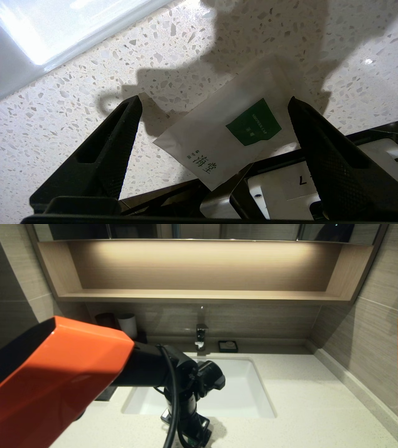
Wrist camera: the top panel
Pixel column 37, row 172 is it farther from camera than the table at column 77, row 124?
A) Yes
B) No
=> A)
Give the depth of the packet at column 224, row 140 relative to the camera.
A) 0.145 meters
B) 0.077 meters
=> A)
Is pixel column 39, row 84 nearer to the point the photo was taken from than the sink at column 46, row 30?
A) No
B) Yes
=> B)
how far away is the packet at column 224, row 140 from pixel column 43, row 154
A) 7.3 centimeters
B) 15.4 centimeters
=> B)
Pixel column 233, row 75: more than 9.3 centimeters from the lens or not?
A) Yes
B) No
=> A)
